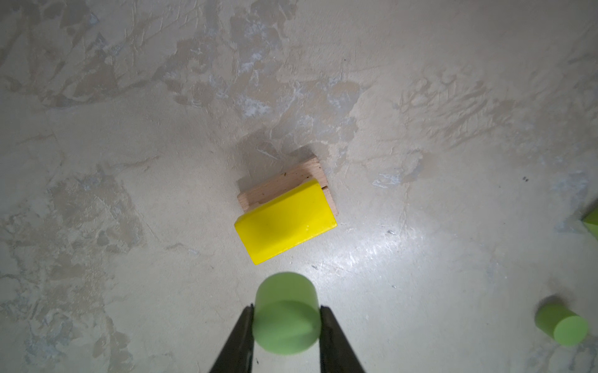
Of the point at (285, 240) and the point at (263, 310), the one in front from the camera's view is the point at (263, 310).
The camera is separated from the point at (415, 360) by 21.8 cm.
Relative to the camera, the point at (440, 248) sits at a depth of 19.7 cm.
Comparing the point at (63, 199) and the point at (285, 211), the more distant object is the point at (63, 199).
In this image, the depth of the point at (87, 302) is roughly 21.6 cm.
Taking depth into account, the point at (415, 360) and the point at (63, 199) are 38.0 cm apart.
